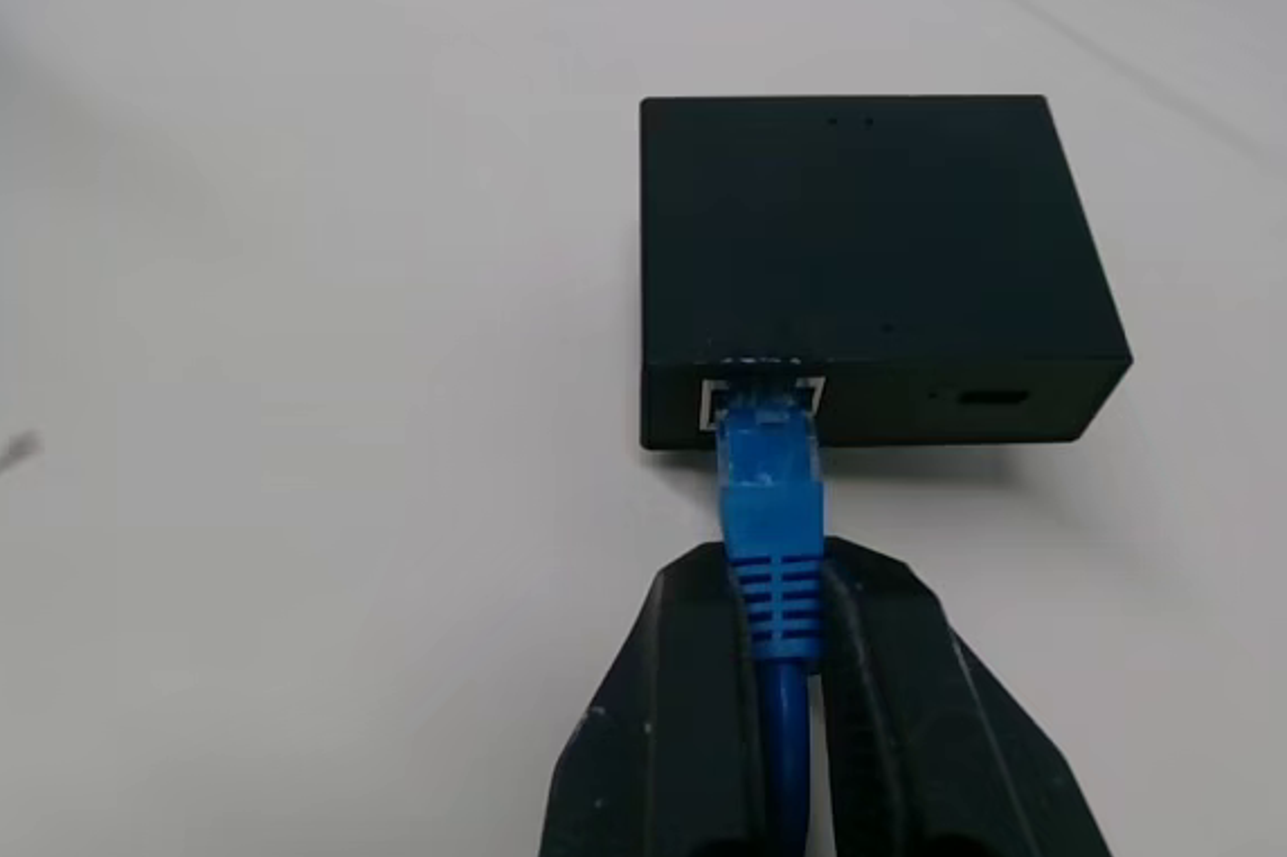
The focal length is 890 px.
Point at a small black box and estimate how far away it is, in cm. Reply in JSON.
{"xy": [889, 253], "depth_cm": 10.0}
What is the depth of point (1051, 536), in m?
0.117
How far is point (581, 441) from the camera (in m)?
0.124
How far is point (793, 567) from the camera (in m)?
0.092
